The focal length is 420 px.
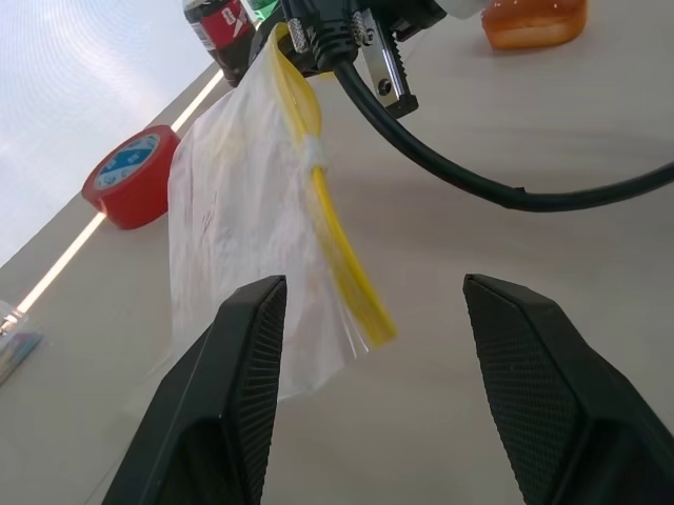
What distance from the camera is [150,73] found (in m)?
0.701

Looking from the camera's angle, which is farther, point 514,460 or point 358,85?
point 358,85

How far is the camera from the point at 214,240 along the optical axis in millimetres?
210

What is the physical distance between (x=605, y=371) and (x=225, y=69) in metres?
0.491

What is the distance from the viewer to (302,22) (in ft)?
0.468

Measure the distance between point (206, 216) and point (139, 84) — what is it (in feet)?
1.992

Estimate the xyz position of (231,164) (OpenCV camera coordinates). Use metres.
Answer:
(-0.050, -0.043, 0.198)

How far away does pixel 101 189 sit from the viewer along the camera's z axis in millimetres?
387

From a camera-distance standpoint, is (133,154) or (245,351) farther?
(133,154)

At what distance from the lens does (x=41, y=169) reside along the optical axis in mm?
629

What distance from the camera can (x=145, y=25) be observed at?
678mm

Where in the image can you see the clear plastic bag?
[248,200]

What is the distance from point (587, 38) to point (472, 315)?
285 mm

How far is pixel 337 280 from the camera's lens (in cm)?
12.2

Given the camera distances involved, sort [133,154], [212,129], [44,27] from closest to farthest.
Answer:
1. [212,129]
2. [133,154]
3. [44,27]

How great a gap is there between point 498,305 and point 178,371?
62mm

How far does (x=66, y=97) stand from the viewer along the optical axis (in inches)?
24.78

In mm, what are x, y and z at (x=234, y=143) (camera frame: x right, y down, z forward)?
(-48, -53, 195)
